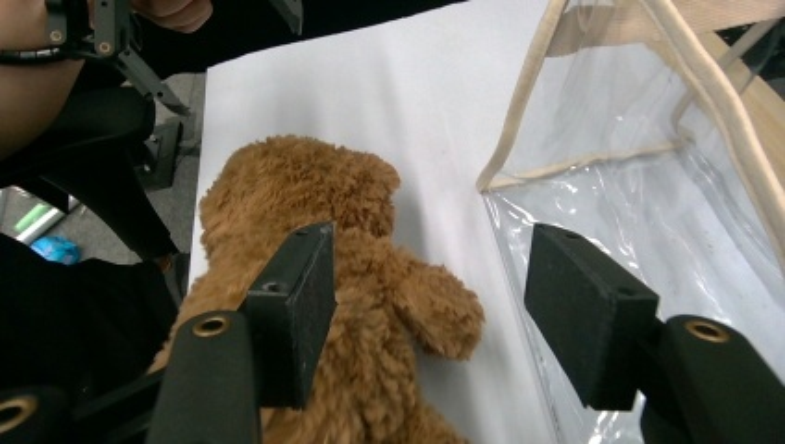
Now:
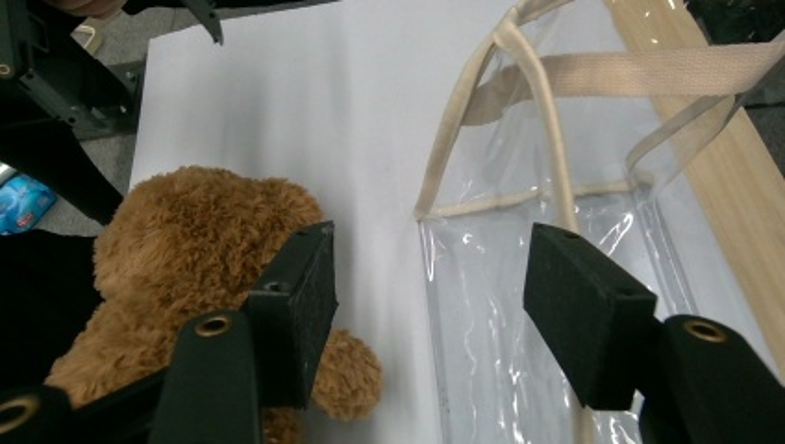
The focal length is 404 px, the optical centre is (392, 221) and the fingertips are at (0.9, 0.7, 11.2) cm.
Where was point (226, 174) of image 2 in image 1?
[315, 140]
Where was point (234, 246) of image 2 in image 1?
[337, 190]
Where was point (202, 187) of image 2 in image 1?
[301, 143]
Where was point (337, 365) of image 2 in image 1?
[446, 290]
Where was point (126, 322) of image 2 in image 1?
[252, 246]
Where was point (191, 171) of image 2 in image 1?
[286, 135]
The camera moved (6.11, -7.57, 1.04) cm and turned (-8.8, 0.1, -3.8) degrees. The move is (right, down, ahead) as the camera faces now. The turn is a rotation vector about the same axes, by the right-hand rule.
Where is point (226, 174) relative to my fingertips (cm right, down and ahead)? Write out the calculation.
In image 1: (315, 140)
Lens distortion: small
Corrected for the turn = (315, 140) rotated by (8.8, -0.1, 3.8) degrees = (319, 68)
Shift in y = 68 - 174 = -106 px
Pixels from centre = 68 - 221 = -153 px
Depth = (focal length * move down - pixels from centre * move ahead) / shift = (404 * (-7.57) - (-153) * 1.04) / (-106) = (-3058.28 - (-159.12)) / (-106) = -2899.16 / (-106) = 27.4 cm
Right of the camera = (x - centre x) * depth / focal length = (226 - 392) * 27.4 / 404 = -11.3 cm
Down from the camera = (y - centre y) * depth / focal length = (174 - 221) * 27.4 / 404 = -3.2 cm
Offset = (right, down, depth) - fingertips = (-11.3, -3.2, 27.4) - (0.9, 0.7, 11.2) = (-12.2, -3.9, 16.2) cm
Between the fingers? no
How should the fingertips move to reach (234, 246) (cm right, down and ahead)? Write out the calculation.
In image 1: (337, 190)
Lens distortion: small
Corrected for the turn = (337, 190) rotated by (8.8, -0.1, 3.8) degrees = (339, 123)
Shift in y = 123 - 246 = -123 px
Pixels from centre = 123 - 221 = -98 px
Depth = (focal length * move down - pixels from centre * move ahead) / shift = (404 * (-7.57) - (-98) * 1.04) / (-123) = (-3058.28 - (-101.92)) / (-123) = -2956.36 / (-123) = 24.0 cm
Right of the camera = (x - centre x) * depth / focal length = (234 - 392) * 24.0 / 404 = -9.4 cm
Down from the camera = (y - centre y) * depth / focal length = (246 - 221) * 24.0 / 404 = 1.5 cm
Offset = (right, down, depth) - fingertips = (-9.4, 1.5, 24.0) - (0.9, 0.7, 11.2) = (-10.3, 0.8, 12.8) cm
Between the fingers? no
